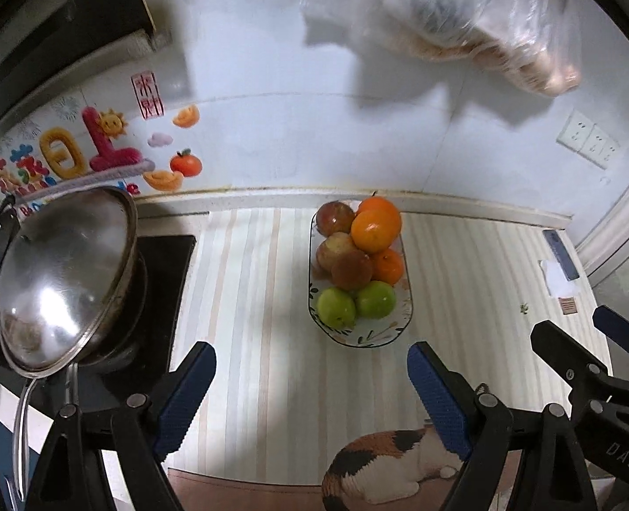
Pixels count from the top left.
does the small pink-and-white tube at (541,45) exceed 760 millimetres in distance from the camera Not visible.
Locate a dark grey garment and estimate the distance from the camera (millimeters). Not in view.
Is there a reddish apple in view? Yes.
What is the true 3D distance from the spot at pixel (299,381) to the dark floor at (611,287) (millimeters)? No dark floor in view.
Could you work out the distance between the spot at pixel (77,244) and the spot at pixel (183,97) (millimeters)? 257
